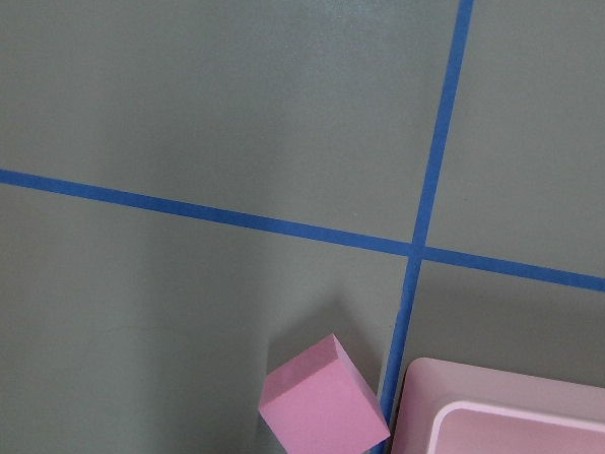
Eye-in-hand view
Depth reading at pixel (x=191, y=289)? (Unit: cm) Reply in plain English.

The photo places pixel (x=191, y=289) at a depth of 35.0 cm.

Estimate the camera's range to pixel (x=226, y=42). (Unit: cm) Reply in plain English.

The camera sees pixel (x=226, y=42) at a depth of 33.9 cm.

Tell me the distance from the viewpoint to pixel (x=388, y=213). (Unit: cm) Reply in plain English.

The range from the camera to pixel (x=388, y=213) is 34.5 cm.

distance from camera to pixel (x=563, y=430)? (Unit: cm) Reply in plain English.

The range from the camera to pixel (x=563, y=430) is 35.3 cm.

